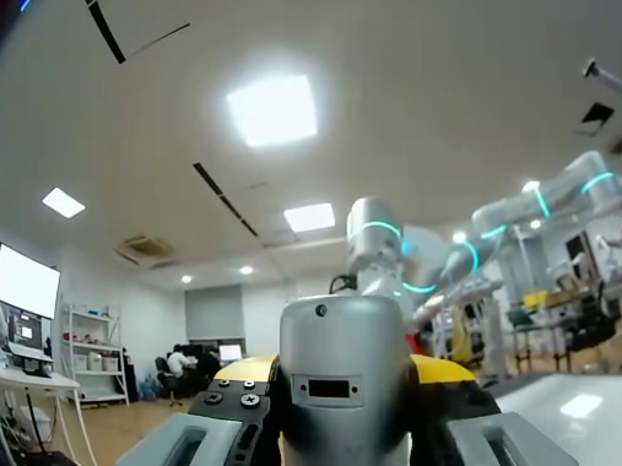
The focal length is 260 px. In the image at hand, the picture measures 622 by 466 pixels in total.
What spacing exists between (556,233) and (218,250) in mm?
6785

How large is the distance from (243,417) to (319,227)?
12.103 feet

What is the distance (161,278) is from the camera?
4.724 metres

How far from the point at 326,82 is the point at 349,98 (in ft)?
0.791

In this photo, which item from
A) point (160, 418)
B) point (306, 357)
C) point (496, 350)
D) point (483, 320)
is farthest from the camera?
point (160, 418)

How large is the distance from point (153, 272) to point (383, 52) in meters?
5.109

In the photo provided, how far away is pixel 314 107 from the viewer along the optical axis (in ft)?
6.266

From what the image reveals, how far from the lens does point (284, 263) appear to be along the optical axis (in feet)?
15.489

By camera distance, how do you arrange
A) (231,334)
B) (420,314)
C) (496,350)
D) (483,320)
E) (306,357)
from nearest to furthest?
(306,357) < (420,314) < (496,350) < (483,320) < (231,334)

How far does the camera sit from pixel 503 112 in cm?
181.4

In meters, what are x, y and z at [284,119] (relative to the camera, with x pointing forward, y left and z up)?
(1.884, 0.231, 0.878)

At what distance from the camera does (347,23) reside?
1252 mm

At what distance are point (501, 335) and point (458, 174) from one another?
1.987m

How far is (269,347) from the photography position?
4804mm

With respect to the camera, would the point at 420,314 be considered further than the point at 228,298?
No

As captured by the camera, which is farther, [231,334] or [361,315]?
[231,334]

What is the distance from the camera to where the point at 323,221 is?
11.776 feet

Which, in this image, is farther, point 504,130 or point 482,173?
point 482,173

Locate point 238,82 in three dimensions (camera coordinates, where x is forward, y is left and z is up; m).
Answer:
(1.607, 0.557, 1.078)

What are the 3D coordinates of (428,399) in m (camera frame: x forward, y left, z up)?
(0.069, -0.038, -0.057)

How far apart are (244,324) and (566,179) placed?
17.721 ft

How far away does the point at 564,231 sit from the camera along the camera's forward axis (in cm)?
372.4

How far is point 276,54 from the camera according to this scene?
4.729 ft
